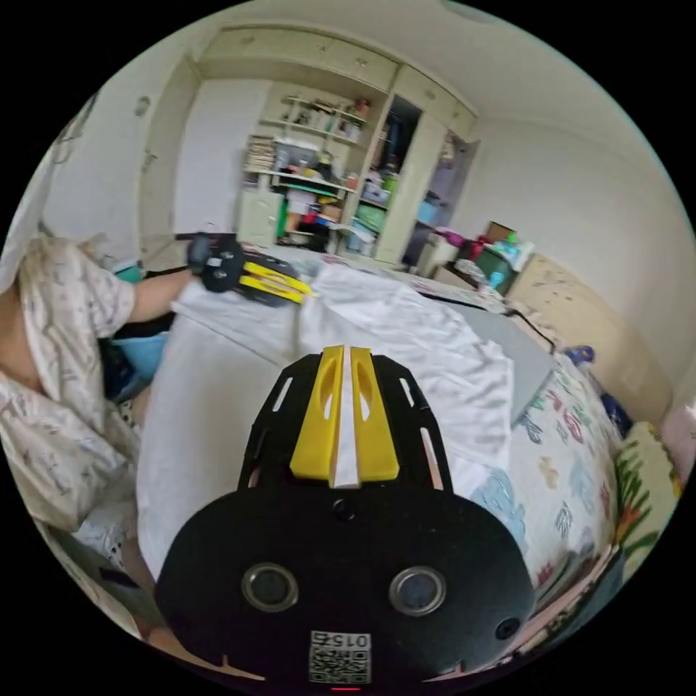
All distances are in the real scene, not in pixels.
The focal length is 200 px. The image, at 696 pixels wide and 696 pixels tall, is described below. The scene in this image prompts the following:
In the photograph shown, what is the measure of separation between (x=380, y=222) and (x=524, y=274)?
2.345m

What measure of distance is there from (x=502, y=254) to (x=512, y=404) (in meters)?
2.516

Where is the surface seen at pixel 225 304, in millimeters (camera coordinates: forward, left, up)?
(415, 279, 108)

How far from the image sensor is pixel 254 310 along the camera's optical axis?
42.8 cm

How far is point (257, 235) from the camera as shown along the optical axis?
2516 millimetres

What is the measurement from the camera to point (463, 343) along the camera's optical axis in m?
0.622

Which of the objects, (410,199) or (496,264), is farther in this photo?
(410,199)

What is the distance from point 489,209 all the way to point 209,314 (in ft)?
12.650

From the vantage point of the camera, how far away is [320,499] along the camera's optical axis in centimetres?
4.8

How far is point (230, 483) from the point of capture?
0.175 meters

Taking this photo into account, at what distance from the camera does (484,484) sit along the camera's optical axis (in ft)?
0.894

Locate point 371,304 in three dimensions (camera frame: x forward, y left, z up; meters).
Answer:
(0.556, -0.066, 0.132)

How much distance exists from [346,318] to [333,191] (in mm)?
3243

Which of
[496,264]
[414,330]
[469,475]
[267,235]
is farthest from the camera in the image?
[267,235]

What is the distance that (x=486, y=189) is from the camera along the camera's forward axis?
2251mm

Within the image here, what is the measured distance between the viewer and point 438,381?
393 mm

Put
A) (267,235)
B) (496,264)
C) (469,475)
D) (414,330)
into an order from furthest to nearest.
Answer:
(267,235) → (496,264) → (414,330) → (469,475)

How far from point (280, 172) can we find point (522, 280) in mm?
3542

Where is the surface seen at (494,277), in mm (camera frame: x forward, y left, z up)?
(2007, -1775, 900)

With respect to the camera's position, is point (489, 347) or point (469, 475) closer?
point (469, 475)

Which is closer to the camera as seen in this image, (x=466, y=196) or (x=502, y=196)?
(x=502, y=196)

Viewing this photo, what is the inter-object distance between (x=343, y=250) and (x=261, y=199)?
1.486m

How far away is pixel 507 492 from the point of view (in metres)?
0.261
